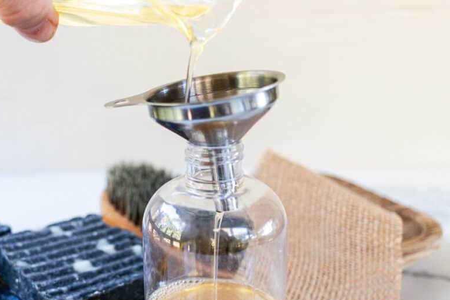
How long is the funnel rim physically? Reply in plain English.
I'd put the funnel rim at 6.1 cm.
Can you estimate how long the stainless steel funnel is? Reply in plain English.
7.0 cm end to end.
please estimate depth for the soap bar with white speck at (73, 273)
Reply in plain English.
I'd estimate 51.0 cm.
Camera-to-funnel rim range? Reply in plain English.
Looks like 40.3 cm.
